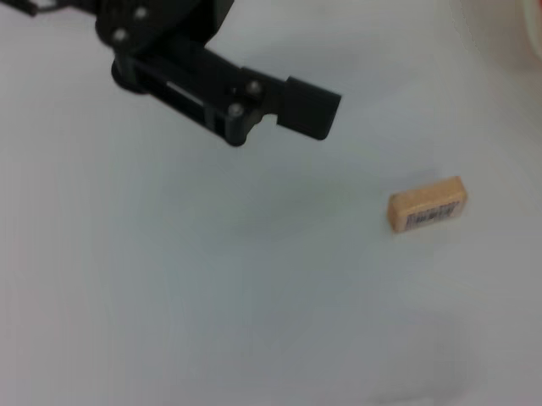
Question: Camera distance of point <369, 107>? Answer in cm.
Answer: 27.3 cm

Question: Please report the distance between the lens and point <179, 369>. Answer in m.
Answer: 0.230 m

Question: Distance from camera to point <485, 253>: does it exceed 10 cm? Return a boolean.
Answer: true

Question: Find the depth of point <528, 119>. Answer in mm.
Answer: 260 mm

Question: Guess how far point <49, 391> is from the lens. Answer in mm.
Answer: 233 mm

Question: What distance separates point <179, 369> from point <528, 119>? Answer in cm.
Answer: 20.8 cm

